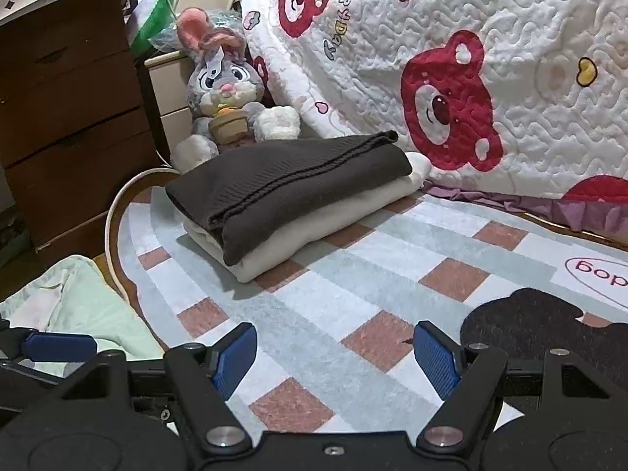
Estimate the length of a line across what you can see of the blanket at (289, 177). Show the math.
Real span ≈ 30.7 cm
Edges: (198, 224), (369, 136)
Apparent span = sqrt((369 - 198)^2 + (224 - 136)^2) = 192 px
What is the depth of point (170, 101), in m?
0.90
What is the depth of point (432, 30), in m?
0.54
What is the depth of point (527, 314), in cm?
37.0
